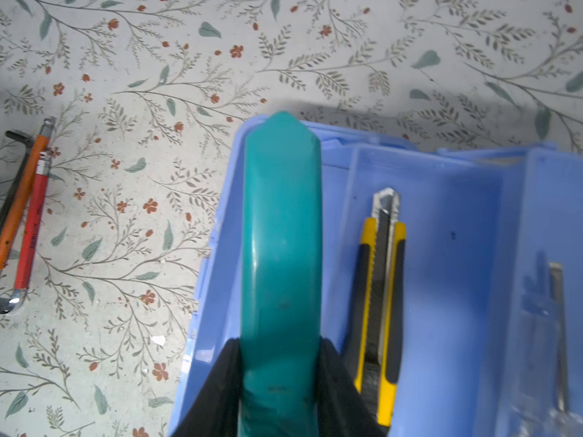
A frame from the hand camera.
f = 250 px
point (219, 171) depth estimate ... 27.7 cm.
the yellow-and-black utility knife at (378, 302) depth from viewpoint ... 17.1 cm.
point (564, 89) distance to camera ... 26.4 cm.
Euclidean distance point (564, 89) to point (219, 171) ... 37.3 cm.
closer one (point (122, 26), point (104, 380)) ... Point (104, 380).
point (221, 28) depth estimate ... 29.3 cm.
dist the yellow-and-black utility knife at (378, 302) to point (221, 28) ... 33.2 cm.
